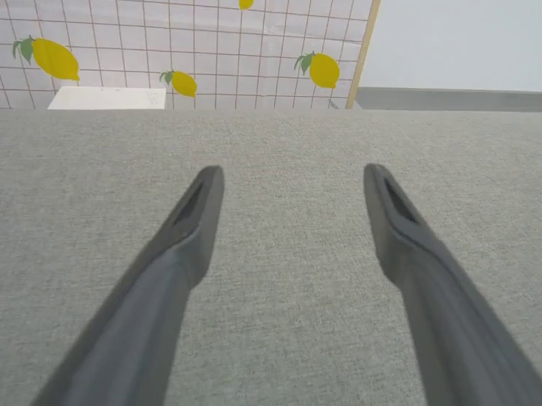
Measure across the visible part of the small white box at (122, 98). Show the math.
Real size ≈ 21.7 cm
Endpoints: (53, 98), (166, 98)
Size in the image = 166 - 53 = 113 px
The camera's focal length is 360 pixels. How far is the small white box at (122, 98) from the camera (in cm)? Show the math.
Distance from the camera = focal length · real size / size in the image = 360 · 21.7 / 113 = 69.1 cm
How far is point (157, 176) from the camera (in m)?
0.24
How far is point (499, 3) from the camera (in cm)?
103.2
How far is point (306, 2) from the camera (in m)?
0.74
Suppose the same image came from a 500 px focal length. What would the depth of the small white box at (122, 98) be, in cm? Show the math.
Distance from the camera = focal length · real size / size in the image = 500 · 21.7 / 113 = 96.0 cm
